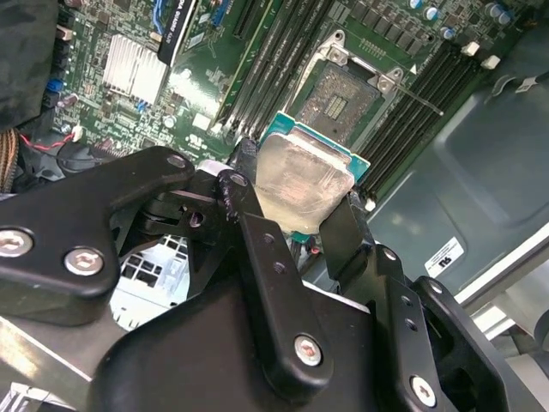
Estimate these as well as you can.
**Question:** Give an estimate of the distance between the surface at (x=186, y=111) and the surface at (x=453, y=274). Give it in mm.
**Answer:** It comes to 242 millimeters.

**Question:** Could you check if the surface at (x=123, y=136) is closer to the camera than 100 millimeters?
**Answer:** No

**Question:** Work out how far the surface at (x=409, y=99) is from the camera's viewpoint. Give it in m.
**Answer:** Depth: 0.278 meters.

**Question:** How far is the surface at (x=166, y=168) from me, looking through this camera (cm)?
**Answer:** Looks like 9.8 centimeters.

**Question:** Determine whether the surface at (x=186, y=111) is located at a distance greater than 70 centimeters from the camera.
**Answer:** No

